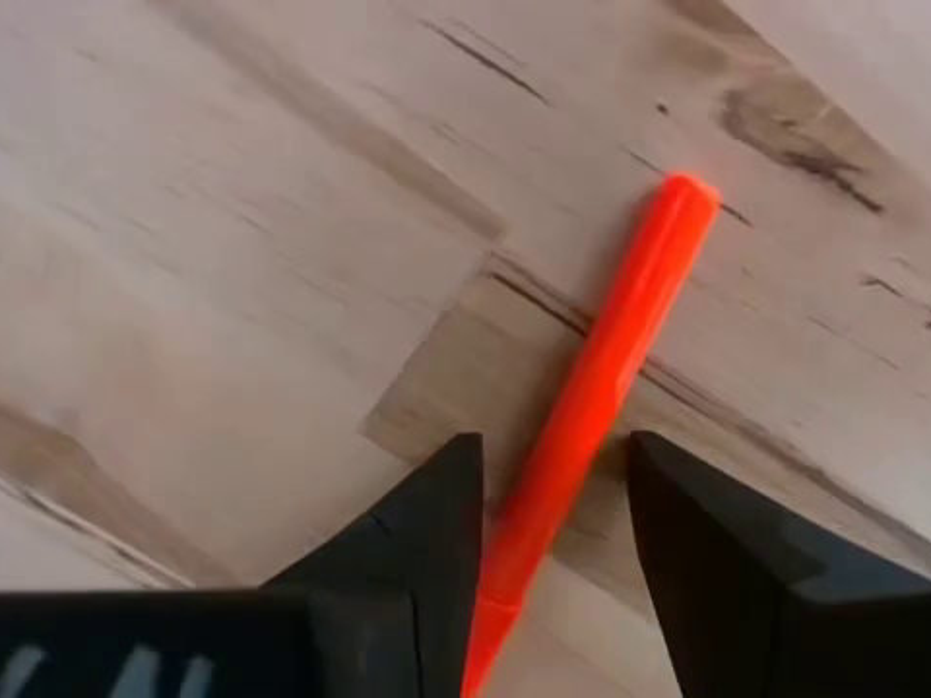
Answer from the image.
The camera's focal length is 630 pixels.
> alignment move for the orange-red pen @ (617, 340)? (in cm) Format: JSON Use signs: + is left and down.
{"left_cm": -0.7, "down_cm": -2.2}
